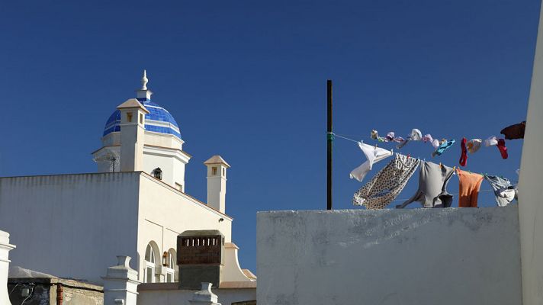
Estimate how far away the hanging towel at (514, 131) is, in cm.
1214.1
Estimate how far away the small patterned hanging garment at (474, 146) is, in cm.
1333.6
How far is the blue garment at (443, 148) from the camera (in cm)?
1361.7
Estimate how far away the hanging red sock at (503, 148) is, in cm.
1295.3
